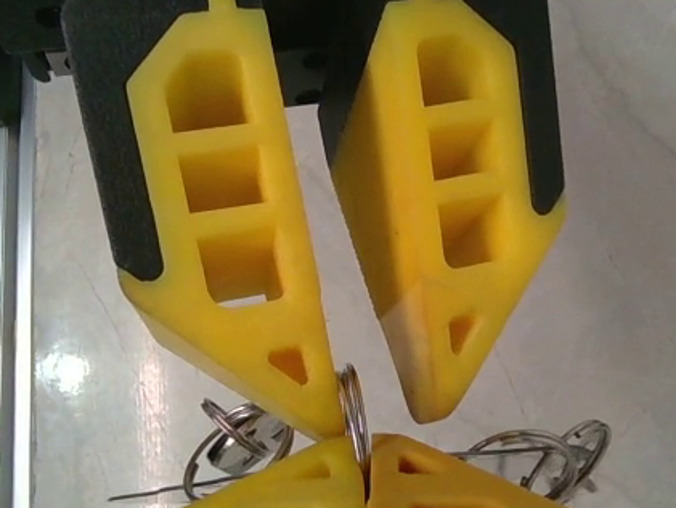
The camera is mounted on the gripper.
From where the picture was taken, pixel column 386, row 82 is about 94 mm away.
Of pixel column 169, row 386 and pixel column 301, row 388, the lower depth value goes to pixel column 301, row 388.
The picture puts pixel column 15, row 92 at a depth of 406 mm.
Looking through the camera, pixel column 315, row 185 is about 376 mm away.
